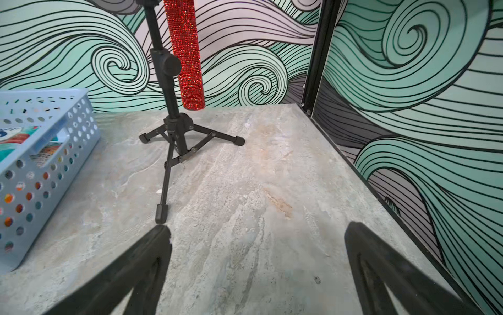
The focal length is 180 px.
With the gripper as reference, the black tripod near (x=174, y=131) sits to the left.
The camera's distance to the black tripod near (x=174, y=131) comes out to 11 in.
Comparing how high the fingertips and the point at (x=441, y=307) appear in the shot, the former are higher.
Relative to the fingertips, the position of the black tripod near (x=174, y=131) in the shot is higher.
